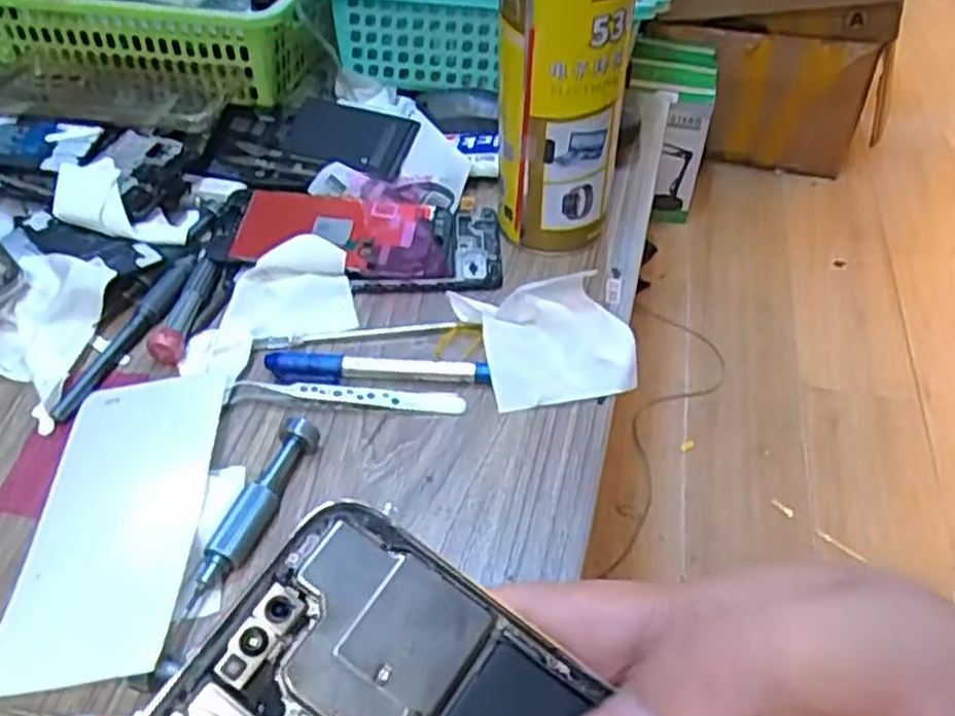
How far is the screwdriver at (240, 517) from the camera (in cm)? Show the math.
Opposite edges: (310, 421), (182, 620)
Real span across the line of sight: about 10.1 cm
Span in pixels = sqrt((310 - 182)^2 + (620 - 421)^2) = 237 px
Focal length: about 820 px
Depth = focal length * real span / span in pixels = 820 * 10.1 / 237 = 34.9 cm
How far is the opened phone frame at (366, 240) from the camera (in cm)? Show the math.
Opposite edges: (215, 237), (501, 259)
Real span across the line of sight: about 16.5 cm
Span in pixels = sqrt((501 - 215)^2 + (259 - 237)^2) = 287 px
Depth = focal length * real span / span in pixels = 820 * 16.5 / 287 = 47.1 cm
